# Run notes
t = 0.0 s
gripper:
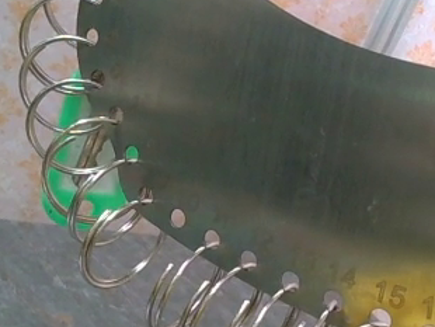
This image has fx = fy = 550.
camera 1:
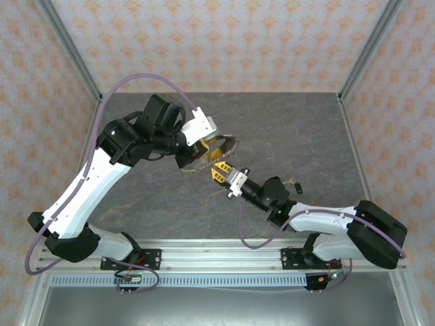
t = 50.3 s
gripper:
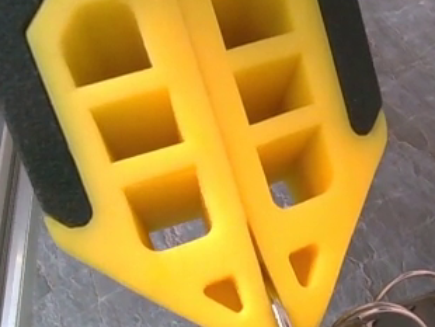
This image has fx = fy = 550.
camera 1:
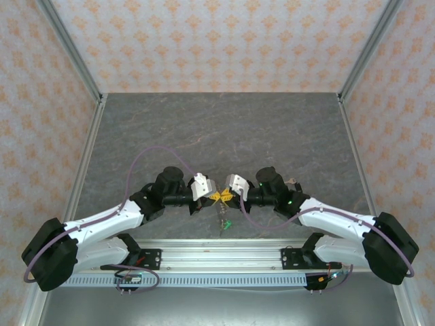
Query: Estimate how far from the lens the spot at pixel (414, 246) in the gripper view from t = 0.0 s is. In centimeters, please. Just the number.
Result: 11.4
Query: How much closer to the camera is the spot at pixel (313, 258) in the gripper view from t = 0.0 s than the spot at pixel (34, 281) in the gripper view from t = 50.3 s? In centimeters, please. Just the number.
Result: 14.4
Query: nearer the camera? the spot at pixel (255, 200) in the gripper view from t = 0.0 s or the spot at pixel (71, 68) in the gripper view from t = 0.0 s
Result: spot at pixel (255, 200) in the gripper view from t = 0.0 s
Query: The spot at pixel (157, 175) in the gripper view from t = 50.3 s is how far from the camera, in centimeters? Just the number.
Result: 7.9
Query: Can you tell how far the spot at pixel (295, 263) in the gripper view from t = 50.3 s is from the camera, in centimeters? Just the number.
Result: 8.9
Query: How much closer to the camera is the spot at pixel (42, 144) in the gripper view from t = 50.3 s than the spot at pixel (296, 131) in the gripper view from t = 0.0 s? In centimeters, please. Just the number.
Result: 5.4
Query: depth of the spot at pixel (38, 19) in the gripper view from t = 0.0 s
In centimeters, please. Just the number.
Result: 62.4
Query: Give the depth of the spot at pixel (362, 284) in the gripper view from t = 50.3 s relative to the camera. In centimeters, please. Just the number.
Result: 24.4
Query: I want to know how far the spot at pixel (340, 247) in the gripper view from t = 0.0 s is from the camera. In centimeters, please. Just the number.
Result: 12.4
